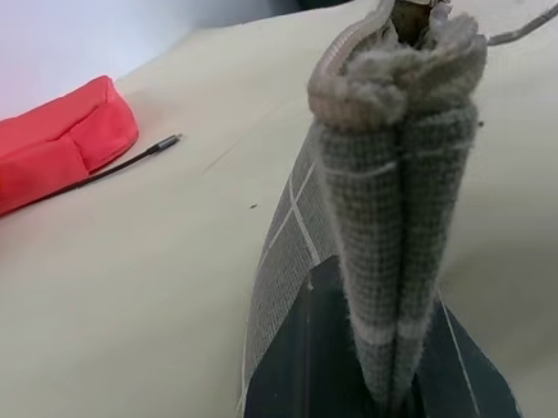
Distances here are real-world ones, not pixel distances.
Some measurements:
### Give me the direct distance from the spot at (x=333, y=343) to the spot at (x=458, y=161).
Roughly 2.8 centimeters in a straight line.

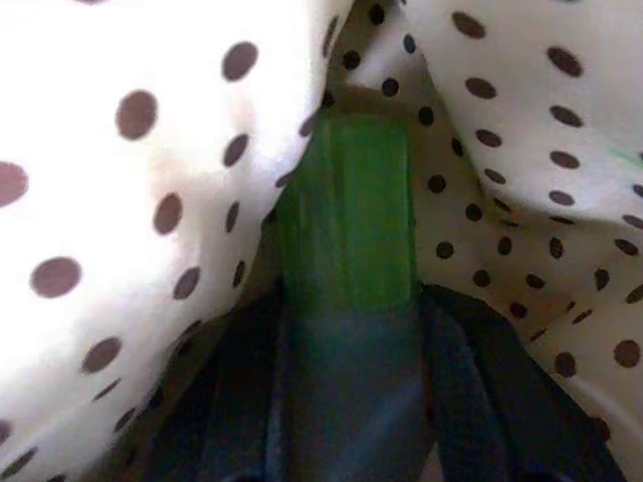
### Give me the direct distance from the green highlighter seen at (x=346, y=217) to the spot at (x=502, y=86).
Roughly 3.0 centimeters in a straight line.

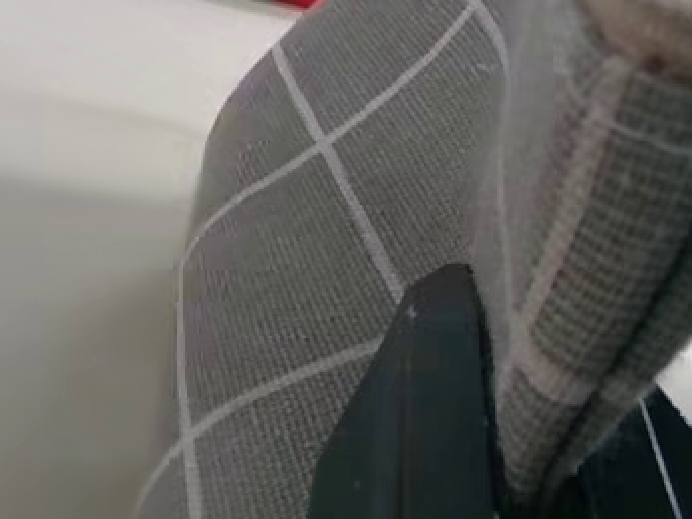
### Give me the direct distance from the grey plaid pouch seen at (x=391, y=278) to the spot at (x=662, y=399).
Roughly 4.4 centimeters in a straight line.

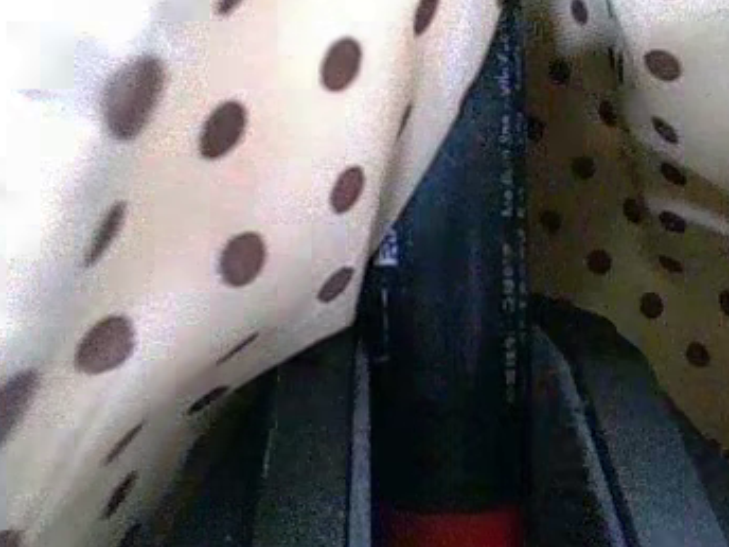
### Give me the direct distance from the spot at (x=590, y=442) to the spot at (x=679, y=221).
Roughly 4.5 centimeters in a straight line.

